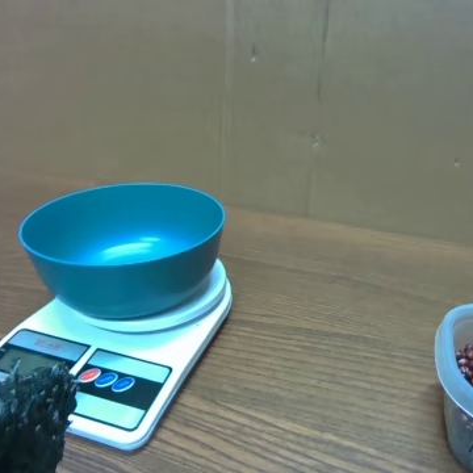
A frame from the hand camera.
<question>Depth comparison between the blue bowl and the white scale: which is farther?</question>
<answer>blue bowl</answer>
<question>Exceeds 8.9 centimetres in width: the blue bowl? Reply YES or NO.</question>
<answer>YES.</answer>
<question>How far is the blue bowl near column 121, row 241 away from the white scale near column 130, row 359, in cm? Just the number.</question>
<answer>15.4</answer>
